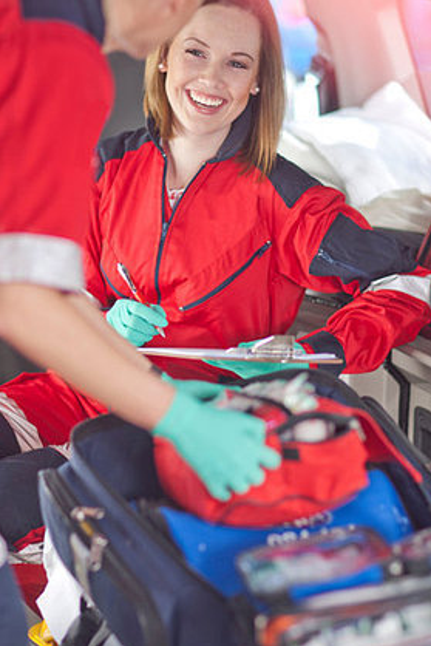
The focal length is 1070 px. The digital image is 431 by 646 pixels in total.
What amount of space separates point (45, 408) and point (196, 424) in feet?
3.79

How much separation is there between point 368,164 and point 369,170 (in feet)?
0.09

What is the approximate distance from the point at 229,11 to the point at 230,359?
0.77m

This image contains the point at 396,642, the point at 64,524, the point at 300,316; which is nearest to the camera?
the point at 396,642

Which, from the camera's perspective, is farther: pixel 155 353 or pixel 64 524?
pixel 155 353

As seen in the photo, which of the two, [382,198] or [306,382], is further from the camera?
[382,198]

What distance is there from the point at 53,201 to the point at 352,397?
0.75m

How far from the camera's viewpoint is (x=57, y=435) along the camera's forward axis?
2.46 m

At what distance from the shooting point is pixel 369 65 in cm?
359

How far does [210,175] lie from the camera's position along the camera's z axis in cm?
244

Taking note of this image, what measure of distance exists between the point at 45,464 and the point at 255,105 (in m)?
0.93

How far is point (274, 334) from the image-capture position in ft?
8.39

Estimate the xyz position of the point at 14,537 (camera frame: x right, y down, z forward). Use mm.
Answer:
(-423, 451, 2264)

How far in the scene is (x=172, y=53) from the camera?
2415 millimetres

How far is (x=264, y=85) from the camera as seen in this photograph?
239 centimetres

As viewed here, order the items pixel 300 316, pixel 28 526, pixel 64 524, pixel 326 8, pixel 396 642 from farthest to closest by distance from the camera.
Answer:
pixel 326 8 → pixel 300 316 → pixel 28 526 → pixel 64 524 → pixel 396 642

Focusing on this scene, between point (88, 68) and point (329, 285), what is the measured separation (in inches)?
53.4

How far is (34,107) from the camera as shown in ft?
3.97

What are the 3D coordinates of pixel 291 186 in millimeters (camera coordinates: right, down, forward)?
(174, -314, 2436)

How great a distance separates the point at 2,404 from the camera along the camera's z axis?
7.93 feet

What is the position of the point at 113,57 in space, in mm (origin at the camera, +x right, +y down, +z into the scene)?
(-329, -855, 3417)

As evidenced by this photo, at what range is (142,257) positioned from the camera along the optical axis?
2.47 metres

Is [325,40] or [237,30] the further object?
[325,40]
